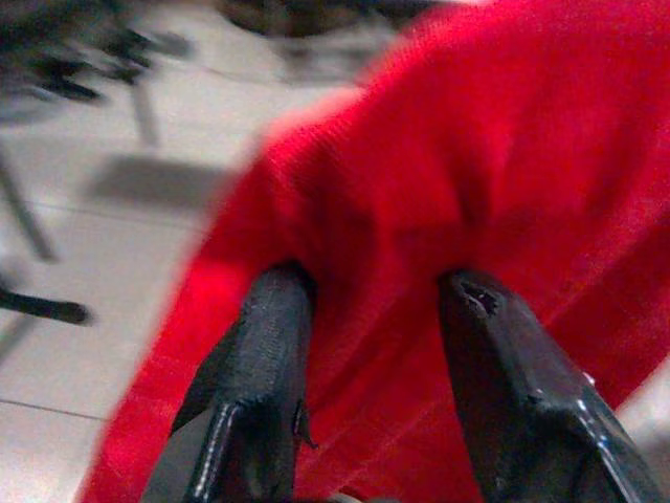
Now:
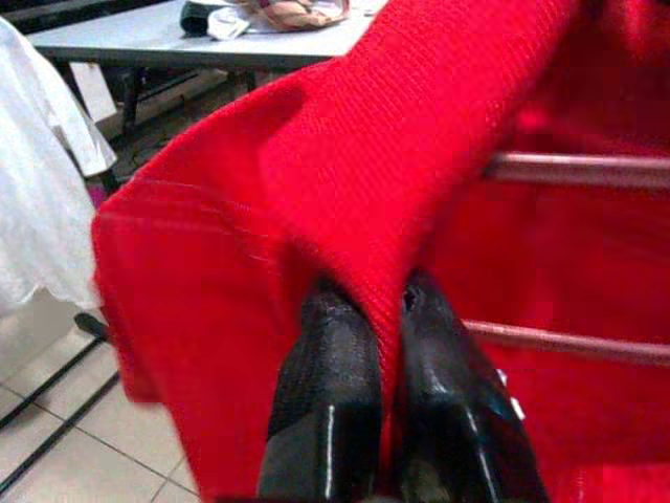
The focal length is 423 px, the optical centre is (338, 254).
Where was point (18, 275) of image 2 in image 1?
out of view
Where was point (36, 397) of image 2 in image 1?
out of view
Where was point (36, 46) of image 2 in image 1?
out of view
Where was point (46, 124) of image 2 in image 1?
out of view
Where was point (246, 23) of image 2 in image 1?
out of view
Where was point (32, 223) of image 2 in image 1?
out of view
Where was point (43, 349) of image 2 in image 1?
out of view
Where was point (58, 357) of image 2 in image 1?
out of view
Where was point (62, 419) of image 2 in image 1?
out of view
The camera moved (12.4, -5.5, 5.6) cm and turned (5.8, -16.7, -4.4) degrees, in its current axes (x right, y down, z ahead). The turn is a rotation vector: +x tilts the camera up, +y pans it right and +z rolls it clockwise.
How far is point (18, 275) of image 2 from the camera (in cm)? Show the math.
Match in image 1: out of view, so can't triangulate
Depth ≈ 75.8 cm
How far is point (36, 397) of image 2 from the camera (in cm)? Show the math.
Match in image 1: out of view, so can't triangulate
Depth ≈ 91.2 cm
